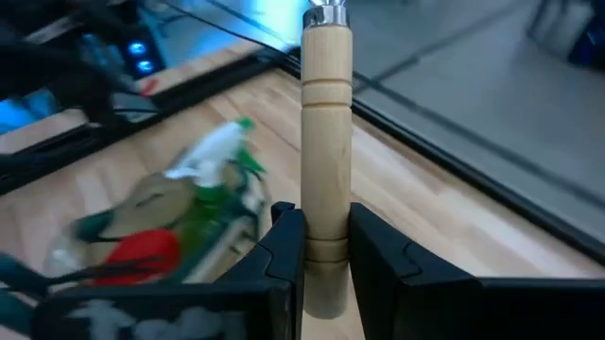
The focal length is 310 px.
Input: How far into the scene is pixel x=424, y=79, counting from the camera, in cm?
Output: 209.5
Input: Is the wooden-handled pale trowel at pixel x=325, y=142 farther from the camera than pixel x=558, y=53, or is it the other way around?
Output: pixel x=558, y=53
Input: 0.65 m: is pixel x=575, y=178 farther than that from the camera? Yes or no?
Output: Yes
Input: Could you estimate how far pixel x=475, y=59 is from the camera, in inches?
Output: 87.7
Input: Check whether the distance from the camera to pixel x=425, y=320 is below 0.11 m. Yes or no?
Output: Yes
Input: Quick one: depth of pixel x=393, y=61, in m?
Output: 2.269
